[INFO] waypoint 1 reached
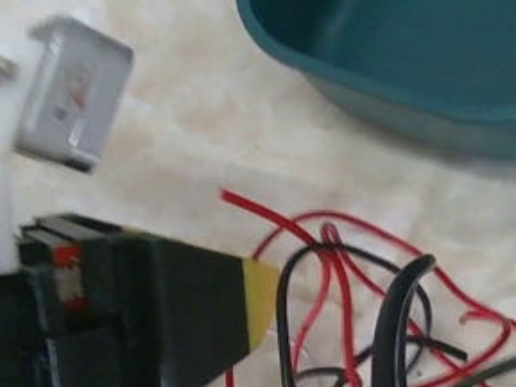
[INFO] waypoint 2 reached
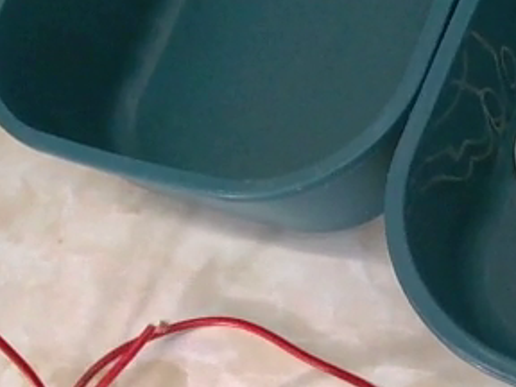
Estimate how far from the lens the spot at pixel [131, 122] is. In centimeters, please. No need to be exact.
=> That's 31 cm.
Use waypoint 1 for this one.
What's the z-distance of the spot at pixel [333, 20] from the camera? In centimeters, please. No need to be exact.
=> 36 cm from the camera.
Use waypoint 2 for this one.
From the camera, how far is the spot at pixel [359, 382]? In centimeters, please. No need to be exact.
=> Around 23 cm.
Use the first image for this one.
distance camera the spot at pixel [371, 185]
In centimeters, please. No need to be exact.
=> Its depth is about 32 cm.
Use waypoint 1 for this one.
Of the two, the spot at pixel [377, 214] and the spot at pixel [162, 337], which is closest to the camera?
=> The nearer one is the spot at pixel [162, 337].
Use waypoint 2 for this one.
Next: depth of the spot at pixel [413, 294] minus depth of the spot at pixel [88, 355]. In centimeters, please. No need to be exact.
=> Close to -11 cm.
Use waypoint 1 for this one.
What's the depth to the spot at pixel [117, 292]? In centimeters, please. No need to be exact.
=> The depth is 22 cm.
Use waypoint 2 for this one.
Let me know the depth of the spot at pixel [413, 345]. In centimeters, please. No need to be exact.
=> Close to 23 cm.
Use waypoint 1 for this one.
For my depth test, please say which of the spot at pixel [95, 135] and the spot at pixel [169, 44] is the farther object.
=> the spot at pixel [169, 44]
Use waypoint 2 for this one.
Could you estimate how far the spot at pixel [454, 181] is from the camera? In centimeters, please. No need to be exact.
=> The spot at pixel [454, 181] sits about 21 cm away.
